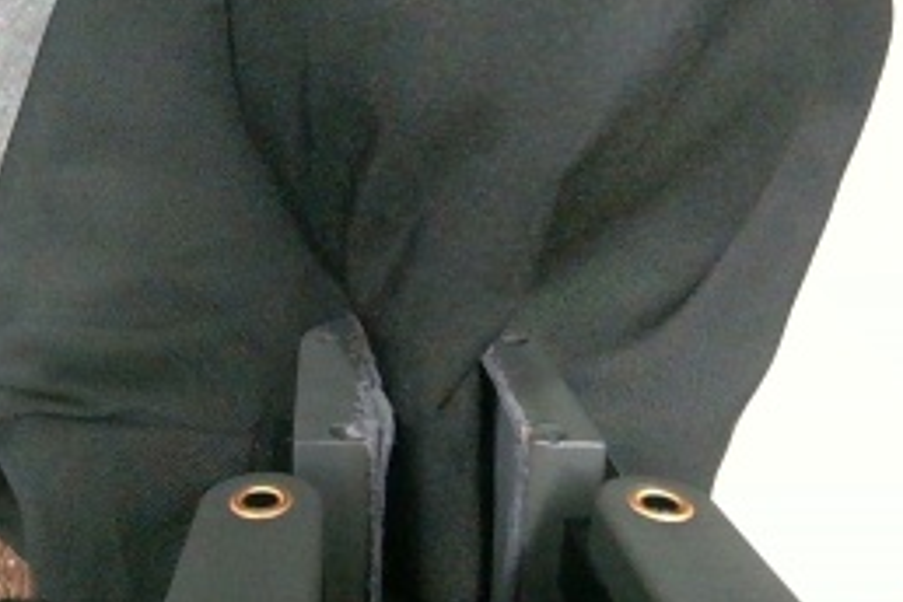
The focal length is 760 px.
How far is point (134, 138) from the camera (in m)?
0.14
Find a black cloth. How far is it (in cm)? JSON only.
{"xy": [456, 124], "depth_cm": 9.2}
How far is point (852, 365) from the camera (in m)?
0.39
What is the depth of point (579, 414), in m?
0.08
